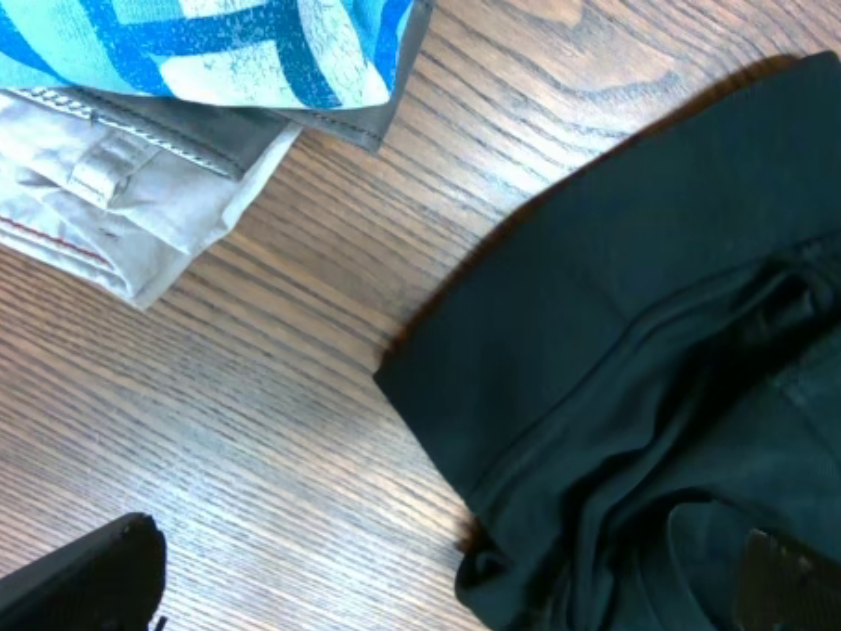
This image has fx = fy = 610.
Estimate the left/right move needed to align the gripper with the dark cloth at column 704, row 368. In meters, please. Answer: Right by 0.090 meters.
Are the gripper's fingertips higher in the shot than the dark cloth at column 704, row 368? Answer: No.
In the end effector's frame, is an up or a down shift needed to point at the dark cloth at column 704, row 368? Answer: Down.
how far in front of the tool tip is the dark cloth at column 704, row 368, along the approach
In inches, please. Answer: 4.6 inches.
